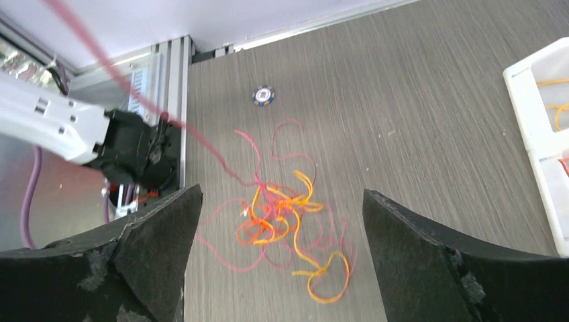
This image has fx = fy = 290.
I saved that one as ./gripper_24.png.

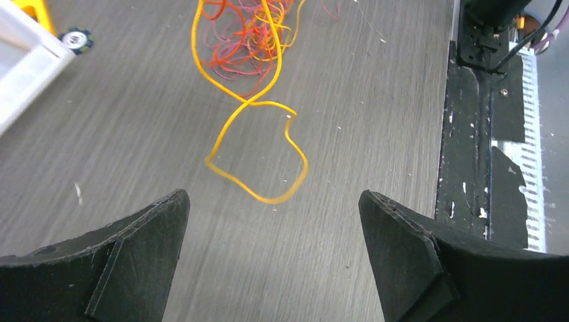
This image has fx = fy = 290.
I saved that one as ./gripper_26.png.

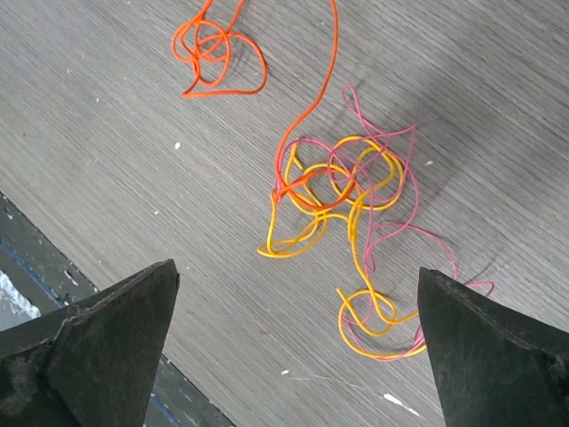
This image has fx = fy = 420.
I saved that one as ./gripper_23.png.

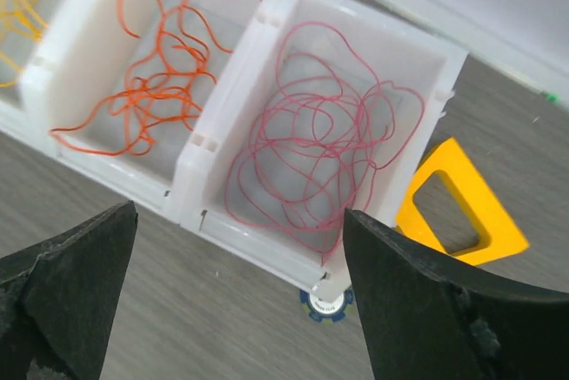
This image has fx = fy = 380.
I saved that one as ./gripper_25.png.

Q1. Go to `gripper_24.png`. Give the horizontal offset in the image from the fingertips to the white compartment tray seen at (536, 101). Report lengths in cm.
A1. 31.0 to the right

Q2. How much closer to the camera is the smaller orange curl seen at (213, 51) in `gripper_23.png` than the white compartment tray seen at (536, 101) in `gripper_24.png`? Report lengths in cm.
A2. 9.3

